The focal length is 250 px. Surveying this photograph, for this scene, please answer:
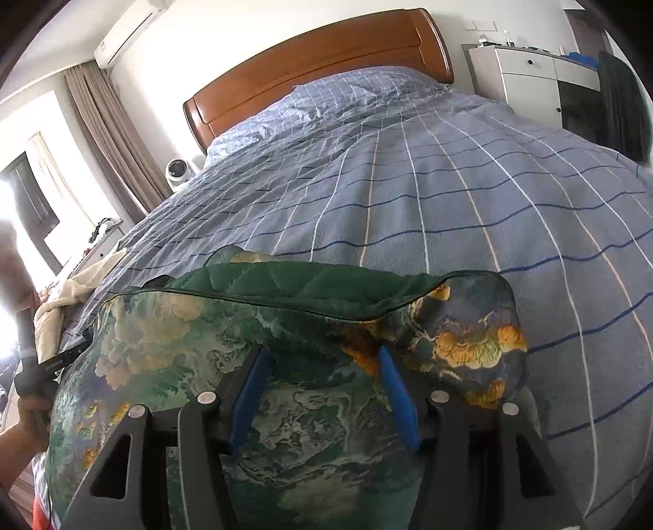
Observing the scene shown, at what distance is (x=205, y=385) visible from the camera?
115mm

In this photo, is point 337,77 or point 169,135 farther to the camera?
point 169,135

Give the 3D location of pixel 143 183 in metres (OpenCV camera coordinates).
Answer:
(-1.558, -0.859, 1.676)

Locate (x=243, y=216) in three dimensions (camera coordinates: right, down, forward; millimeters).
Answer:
(-119, -99, 365)

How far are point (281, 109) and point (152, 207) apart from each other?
146.3 cm

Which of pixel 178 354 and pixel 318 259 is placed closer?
pixel 178 354

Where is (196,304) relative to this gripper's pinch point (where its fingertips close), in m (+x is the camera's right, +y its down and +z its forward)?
(-0.078, -0.022, 0.012)

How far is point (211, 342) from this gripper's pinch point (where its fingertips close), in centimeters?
6.3

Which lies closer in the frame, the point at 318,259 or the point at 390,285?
the point at 390,285

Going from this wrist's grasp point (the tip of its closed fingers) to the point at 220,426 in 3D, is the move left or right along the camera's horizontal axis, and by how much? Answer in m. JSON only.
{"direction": "left", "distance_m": 0.032}

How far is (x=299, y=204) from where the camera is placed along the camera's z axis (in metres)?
0.309

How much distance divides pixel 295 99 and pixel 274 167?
0.872 m

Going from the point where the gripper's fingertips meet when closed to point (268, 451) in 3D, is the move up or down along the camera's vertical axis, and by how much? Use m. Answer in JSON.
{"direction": "down", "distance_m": 0.040}

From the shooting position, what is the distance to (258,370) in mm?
95

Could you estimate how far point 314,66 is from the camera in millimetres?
1079

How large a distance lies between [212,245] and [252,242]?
3.49 inches

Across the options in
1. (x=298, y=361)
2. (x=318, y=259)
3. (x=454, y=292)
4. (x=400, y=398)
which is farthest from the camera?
(x=318, y=259)

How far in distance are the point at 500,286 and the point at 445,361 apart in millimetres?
42

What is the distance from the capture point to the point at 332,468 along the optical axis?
85 millimetres

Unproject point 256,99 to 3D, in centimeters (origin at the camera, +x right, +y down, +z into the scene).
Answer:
(-40.9, -115.0, 125.1)

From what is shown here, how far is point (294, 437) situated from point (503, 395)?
0.298 ft

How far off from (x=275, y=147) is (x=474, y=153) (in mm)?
682

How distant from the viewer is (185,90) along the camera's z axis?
130.2 centimetres

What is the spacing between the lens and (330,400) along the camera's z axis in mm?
108

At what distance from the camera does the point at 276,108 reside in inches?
43.90

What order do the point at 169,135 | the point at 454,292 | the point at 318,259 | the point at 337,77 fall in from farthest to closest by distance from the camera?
the point at 169,135 > the point at 337,77 > the point at 318,259 > the point at 454,292

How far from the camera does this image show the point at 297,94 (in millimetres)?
1062
